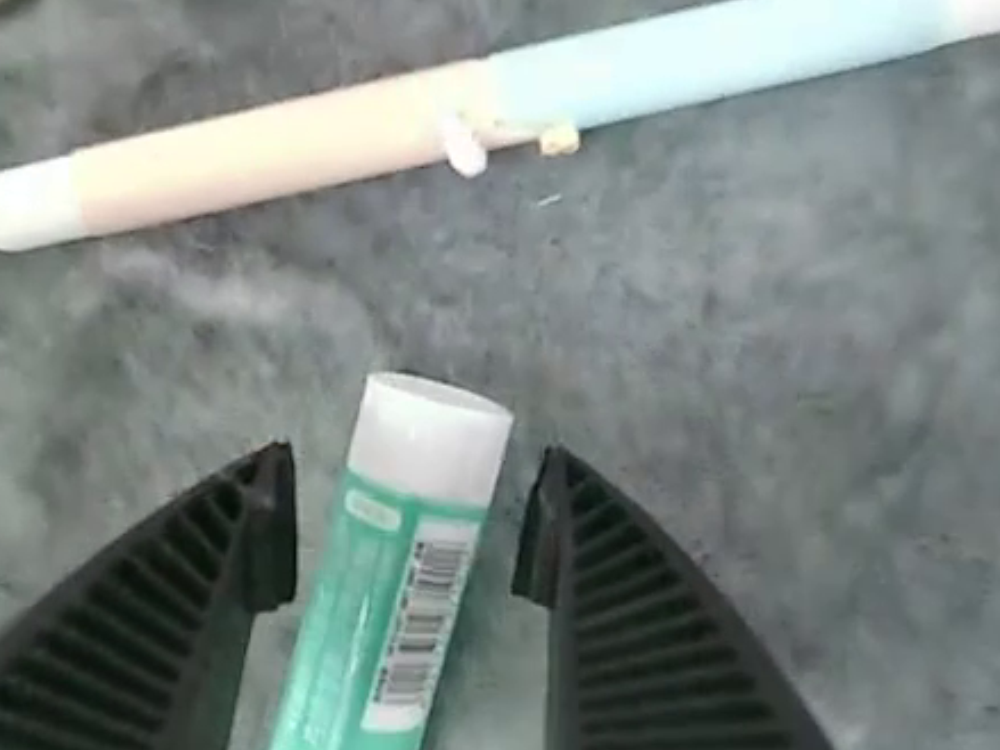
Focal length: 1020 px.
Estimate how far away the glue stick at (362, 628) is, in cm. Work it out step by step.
Real span ≈ 1.9 cm
Endpoints: (306, 613), (446, 651)
Apparent span = √((446 − 306)² + (651 − 613)²) = 145 px
Distance from the camera = focal length × real span / apparent span = 1020 × 1.9 / 145 = 13.4 cm
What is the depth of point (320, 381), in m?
0.15
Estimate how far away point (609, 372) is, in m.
0.14
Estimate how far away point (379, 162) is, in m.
0.14
